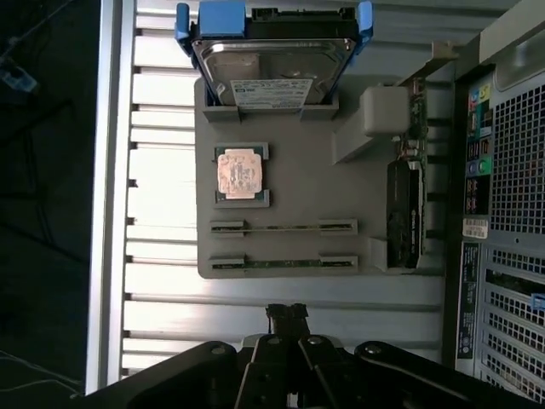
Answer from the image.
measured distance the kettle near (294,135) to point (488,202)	Kettle not found.
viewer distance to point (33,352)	116.8 centimetres.
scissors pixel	Not in view.
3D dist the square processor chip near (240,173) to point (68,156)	106.0 centimetres.
